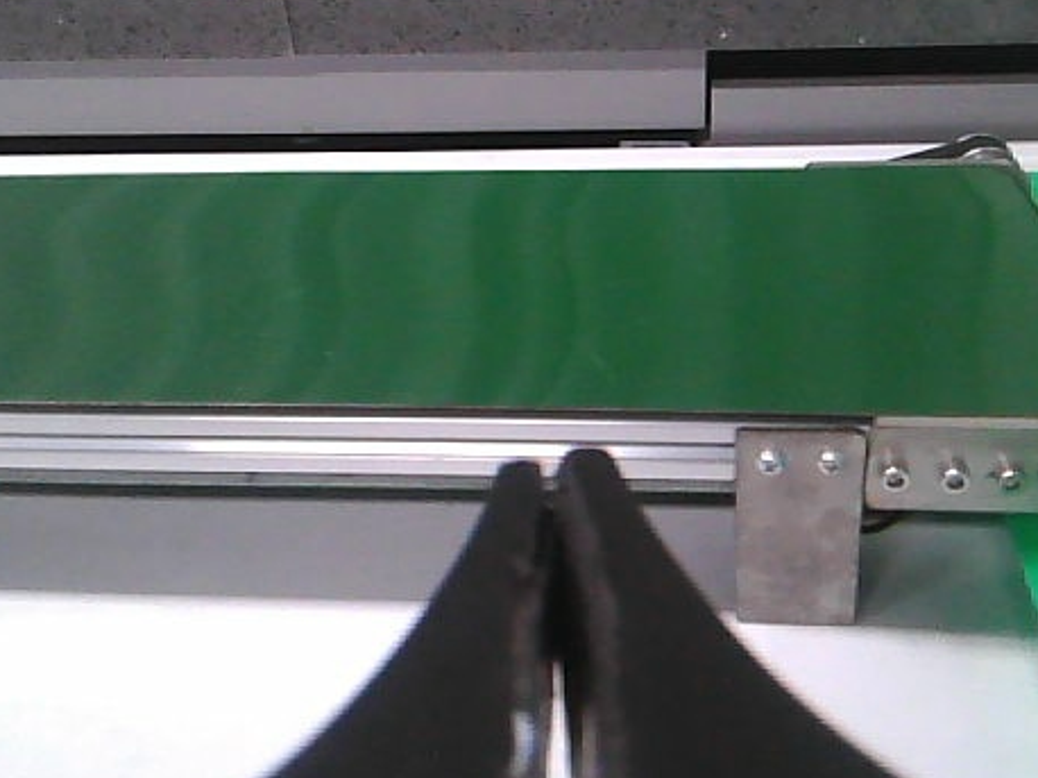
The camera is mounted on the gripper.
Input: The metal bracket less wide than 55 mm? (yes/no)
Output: yes
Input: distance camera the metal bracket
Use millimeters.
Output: 306 mm
